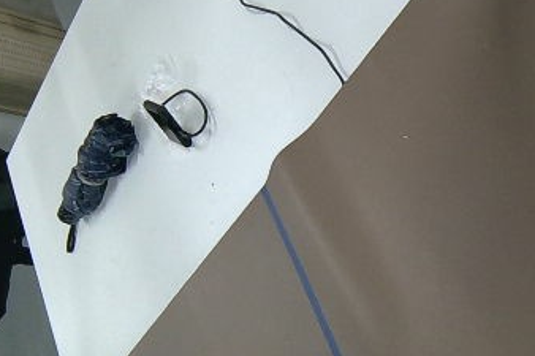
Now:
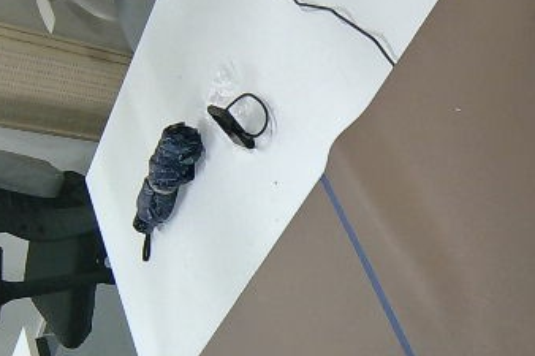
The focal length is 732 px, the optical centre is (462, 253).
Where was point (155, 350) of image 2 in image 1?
[78, 348]
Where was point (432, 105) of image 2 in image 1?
[380, 129]
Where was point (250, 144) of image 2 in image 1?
[187, 143]
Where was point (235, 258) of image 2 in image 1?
[166, 258]
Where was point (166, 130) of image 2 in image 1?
[98, 121]
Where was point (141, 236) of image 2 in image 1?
[66, 227]
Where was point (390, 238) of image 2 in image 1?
[331, 257]
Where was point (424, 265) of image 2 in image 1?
[365, 287]
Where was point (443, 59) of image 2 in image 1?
[393, 84]
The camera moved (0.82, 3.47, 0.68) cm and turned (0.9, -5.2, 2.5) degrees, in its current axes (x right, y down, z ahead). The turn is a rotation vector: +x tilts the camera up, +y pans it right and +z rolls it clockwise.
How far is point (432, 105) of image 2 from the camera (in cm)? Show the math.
Match in image 1: (380, 129)
Lens distortion: small
Without the rotation = (380, 129) rotated by (-0.9, 5.2, -2.5) degrees = (442, 144)
Parallax in y = 144 - 105 = 39 px
Pixels from centre = 144 - 253 = -109 px
Depth = (focal length * move down - pixels from centre * move ahead) / parallax = (732 * 3.47 - (-109) * 0.68) / 39 = (2540.04 - (-74.12)) / 39 = 2614.16 / 39 = 67.0 cm
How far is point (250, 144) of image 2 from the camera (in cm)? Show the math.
Match in image 1: (187, 143)
Lens distortion: small
Without the rotation = (187, 143) rotated by (-0.9, 5.2, -2.5) degrees = (257, 168)
Parallax in y = 168 - 144 = 24 px
Pixels from centre = 168 - 253 = -85 px
Depth = (focal length * move down - pixels from centre * move ahead) / parallax = (732 * 3.47 - (-85) * 0.68) / 24 = (2540.04 - (-57.8)) / 24 = 2597.84 / 24 = 108.2 cm
